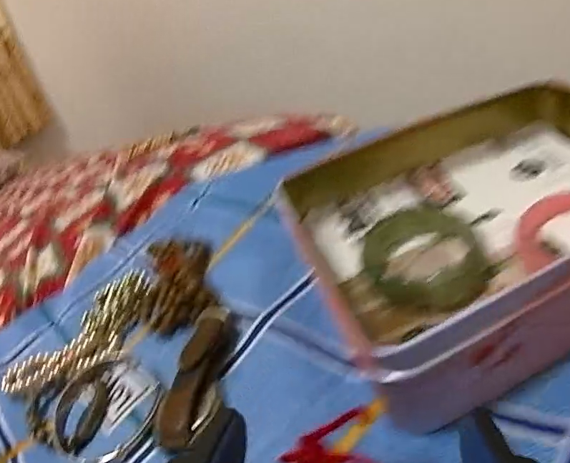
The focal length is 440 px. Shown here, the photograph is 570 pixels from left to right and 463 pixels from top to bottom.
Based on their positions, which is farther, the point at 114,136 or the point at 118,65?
the point at 114,136

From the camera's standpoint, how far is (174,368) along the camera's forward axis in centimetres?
21.6

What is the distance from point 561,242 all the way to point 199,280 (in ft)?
0.658

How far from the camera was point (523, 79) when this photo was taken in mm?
1061

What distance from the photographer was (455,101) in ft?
4.052

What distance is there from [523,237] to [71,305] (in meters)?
0.300

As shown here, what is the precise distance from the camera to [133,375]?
0.731 feet

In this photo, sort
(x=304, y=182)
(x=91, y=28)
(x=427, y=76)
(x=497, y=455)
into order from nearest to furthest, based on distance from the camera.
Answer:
(x=497, y=455)
(x=304, y=182)
(x=427, y=76)
(x=91, y=28)

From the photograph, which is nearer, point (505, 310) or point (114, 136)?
point (505, 310)

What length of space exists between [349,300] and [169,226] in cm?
18.9

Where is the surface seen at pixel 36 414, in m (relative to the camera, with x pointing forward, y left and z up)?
(0.214, 0.152, -0.099)

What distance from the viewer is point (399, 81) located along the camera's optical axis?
4.281 ft

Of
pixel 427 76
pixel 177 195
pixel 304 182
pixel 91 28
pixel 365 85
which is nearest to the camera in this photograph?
pixel 304 182

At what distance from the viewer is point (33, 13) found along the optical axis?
5.896ft

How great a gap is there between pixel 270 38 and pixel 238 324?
4.789ft

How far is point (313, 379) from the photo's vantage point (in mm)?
178

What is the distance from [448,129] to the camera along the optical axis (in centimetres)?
25.1

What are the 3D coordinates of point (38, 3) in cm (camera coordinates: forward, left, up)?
(179.2, 129.8, 122.4)

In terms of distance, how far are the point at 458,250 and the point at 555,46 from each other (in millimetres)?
1099

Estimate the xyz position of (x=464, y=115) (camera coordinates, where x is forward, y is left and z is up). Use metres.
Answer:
(0.248, -0.107, 0.075)

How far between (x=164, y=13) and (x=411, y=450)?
1926mm

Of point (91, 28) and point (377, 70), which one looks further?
point (91, 28)

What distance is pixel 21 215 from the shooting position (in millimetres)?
796
